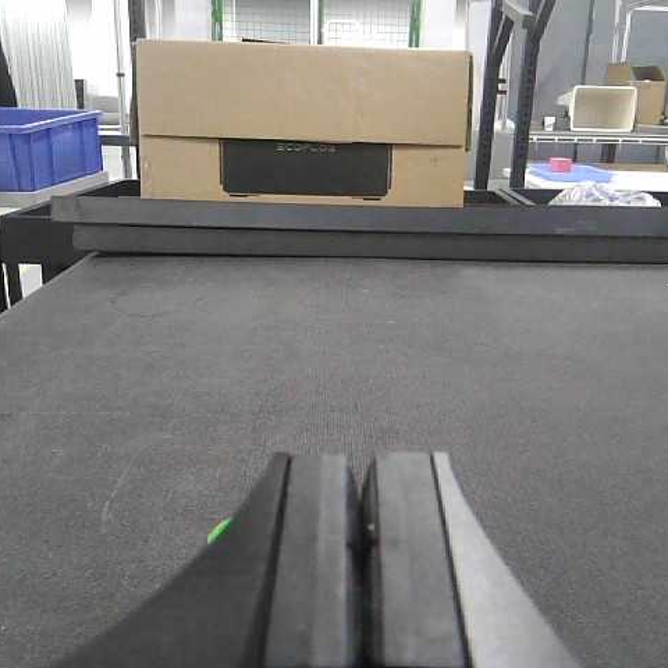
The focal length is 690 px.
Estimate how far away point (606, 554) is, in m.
0.371
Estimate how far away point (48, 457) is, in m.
0.456
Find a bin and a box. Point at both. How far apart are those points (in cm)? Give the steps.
Bin: pixel (9, 146), depth ≈ 146.7 cm
Box: pixel (301, 120), depth ≈ 94.6 cm
Gap across the image ≈ 65.3 cm
Depth gap = 146.7 - 94.6 = 52.1 cm
Total distance = √(gap across the image² + depth gap²) = √(65.3² + 52.1²) = 83.5 cm
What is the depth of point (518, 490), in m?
0.427
